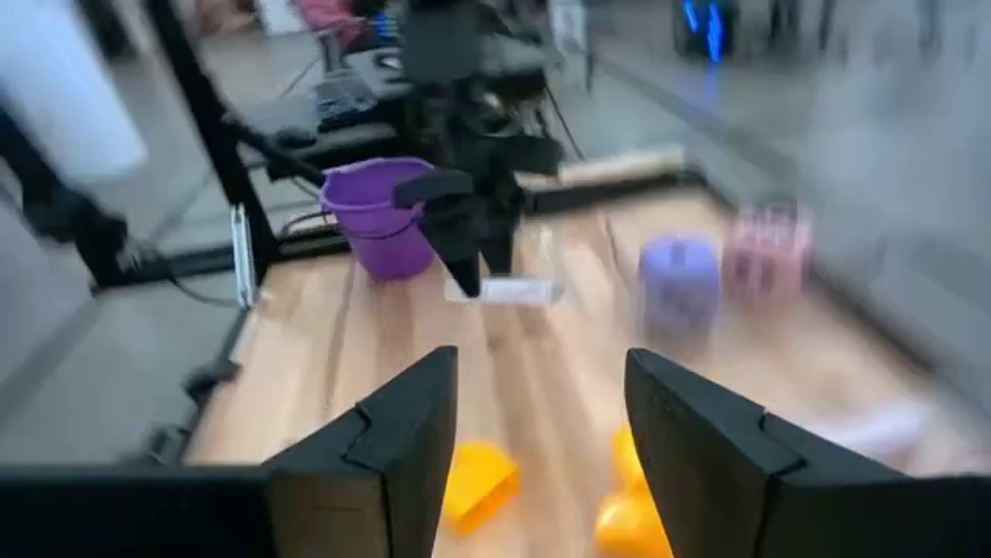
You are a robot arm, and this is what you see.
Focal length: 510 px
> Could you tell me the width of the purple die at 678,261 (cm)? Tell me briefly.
About 8.0 centimetres across.
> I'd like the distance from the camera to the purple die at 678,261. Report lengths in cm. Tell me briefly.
Approximately 53.8 centimetres.
